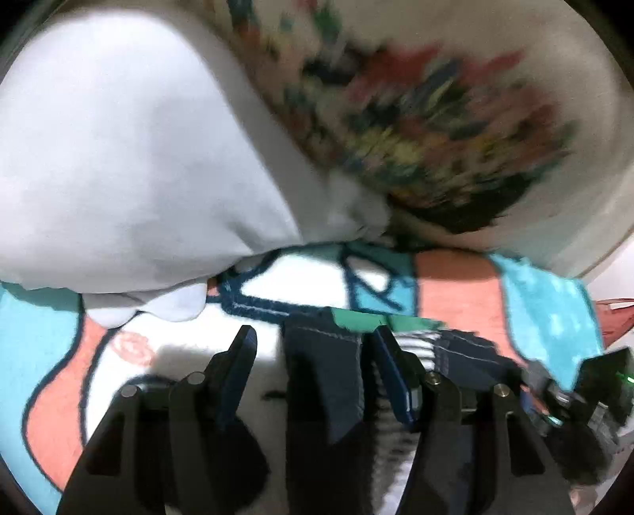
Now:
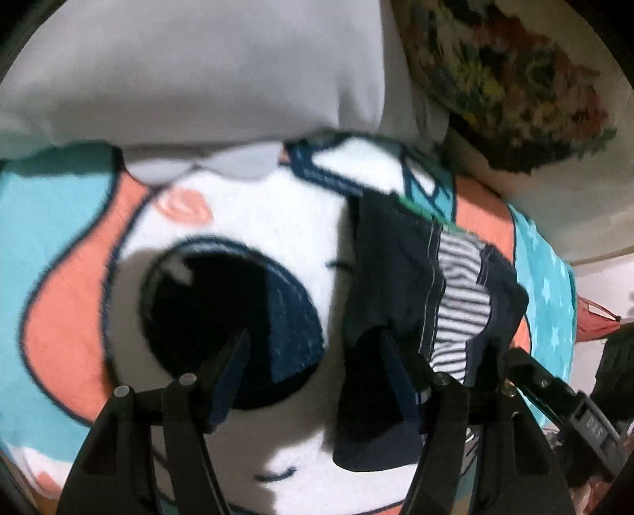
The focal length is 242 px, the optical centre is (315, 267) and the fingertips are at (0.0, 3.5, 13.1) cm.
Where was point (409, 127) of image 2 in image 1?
[340, 225]
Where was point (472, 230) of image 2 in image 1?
[441, 312]
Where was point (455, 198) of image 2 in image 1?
[416, 283]
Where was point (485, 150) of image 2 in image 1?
[435, 219]
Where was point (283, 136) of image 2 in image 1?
[203, 276]
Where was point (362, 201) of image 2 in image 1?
[286, 329]
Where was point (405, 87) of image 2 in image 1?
[314, 187]
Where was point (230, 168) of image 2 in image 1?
[164, 312]
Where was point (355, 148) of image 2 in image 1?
[285, 265]
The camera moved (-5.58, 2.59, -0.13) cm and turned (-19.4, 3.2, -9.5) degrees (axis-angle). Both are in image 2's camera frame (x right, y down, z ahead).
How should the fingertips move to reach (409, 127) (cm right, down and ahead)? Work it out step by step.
In image 1: (340, 225)
Lens distortion: too large to triangulate
Depth ≈ 16.1 cm
Right of the camera ≈ 7.5 cm
Down from the camera ≈ -11.3 cm
From the fingertips = (right, down, depth) - fingertips = (7.5, -11.3, 16.1) - (0.0, 3.5, 13.1) = (7.5, -14.8, 3.0) cm
Is that point where the fingertips would close? no
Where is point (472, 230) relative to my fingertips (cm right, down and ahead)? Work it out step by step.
In image 1: (441, 312)
Lens distortion: too large to triangulate
Depth ≈ 19.9 cm
Right of the camera ≈ 15.4 cm
Down from the camera ≈ -3.6 cm
From the fingertips = (right, down, depth) - fingertips = (15.4, -3.6, 19.9) - (0.0, 3.5, 13.1) = (15.4, -7.1, 6.8) cm
Is that point where the fingertips would close? no
